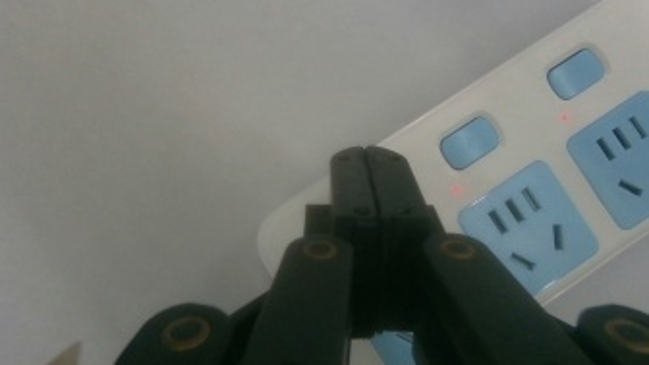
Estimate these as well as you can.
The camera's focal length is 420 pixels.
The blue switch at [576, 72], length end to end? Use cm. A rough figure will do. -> Roughly 2 cm at its longest.
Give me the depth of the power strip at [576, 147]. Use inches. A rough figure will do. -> Depth: 5 in.
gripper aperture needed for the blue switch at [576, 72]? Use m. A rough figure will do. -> 0.01 m, roughly.
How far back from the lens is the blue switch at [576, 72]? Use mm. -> 135 mm, roughly.
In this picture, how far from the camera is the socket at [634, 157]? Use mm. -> Approximately 132 mm.
